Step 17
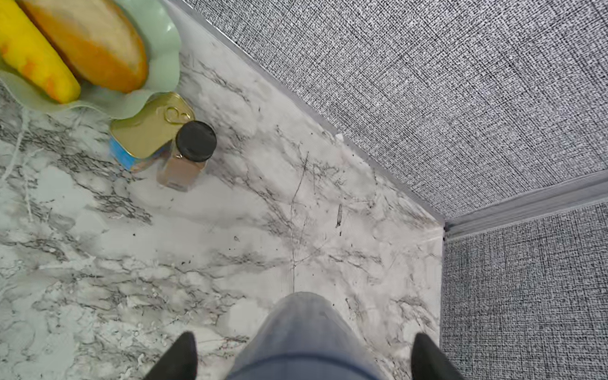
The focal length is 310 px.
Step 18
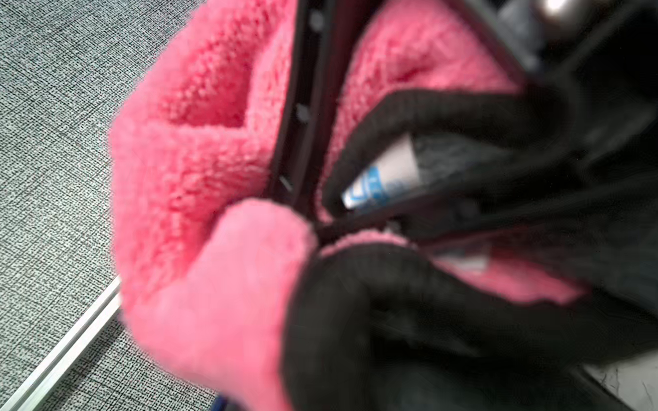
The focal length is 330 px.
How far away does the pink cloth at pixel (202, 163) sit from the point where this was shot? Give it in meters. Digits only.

0.065

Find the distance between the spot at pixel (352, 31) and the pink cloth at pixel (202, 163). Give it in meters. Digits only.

0.035

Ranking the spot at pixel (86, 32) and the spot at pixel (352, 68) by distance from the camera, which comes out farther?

spot at pixel (86, 32)

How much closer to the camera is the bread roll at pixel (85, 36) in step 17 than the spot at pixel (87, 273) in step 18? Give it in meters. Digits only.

0.208

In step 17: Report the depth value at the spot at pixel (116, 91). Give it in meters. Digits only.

0.385

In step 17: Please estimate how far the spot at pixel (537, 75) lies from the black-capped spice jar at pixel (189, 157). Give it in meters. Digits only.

0.520

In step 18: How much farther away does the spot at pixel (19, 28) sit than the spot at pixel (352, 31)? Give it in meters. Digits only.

0.535

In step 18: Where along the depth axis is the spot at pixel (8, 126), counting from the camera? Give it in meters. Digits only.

0.557

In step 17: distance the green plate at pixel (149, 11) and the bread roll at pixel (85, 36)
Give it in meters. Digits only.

0.103

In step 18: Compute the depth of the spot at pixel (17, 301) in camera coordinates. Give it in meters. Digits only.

0.517

